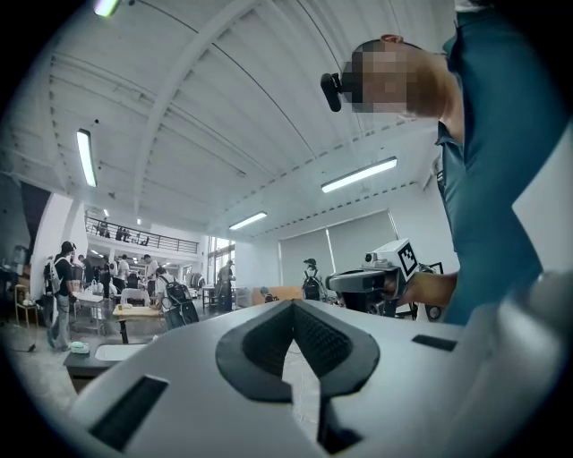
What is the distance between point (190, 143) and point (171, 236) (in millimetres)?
7303

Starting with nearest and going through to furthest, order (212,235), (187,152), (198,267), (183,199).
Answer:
(187,152) → (183,199) → (212,235) → (198,267)

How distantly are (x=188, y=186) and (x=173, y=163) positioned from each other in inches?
23.02

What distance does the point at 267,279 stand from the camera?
446.9 cm

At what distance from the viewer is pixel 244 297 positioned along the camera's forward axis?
4377 mm

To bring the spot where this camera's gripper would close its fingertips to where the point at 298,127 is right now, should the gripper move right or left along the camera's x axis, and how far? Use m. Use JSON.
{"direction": "right", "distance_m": 0.115}

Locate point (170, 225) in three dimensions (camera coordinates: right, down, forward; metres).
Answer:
(-2.999, -0.140, 2.818)

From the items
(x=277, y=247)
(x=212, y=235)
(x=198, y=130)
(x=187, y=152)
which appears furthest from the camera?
(x=277, y=247)

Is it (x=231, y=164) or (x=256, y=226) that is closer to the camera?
(x=231, y=164)

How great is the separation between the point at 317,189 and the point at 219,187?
6.104 feet

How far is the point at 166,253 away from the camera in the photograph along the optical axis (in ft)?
19.22

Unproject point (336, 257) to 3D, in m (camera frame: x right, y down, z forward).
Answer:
(1.304, 0.706, 3.533)

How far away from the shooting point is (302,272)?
3965 millimetres

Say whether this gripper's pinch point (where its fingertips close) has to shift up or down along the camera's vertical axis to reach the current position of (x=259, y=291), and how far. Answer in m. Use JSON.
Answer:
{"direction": "down", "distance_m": 1.987}

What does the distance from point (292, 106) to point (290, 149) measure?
23.68 inches

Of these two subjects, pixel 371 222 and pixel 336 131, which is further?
pixel 371 222

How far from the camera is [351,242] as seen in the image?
3.37 meters

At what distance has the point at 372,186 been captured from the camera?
8.560ft

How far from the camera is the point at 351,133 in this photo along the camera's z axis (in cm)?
144.5

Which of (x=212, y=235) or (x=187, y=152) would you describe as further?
(x=212, y=235)

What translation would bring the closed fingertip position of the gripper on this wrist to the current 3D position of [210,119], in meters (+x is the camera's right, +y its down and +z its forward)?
(-0.849, -1.276, 0.994)

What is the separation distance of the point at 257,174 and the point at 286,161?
0.54 meters

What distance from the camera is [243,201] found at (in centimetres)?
279.2

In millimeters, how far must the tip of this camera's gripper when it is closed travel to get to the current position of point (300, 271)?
4077

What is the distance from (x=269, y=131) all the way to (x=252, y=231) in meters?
3.52

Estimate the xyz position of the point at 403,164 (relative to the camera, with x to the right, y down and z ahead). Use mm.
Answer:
(2138, -1253, 1913)

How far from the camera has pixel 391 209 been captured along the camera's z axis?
9.277ft
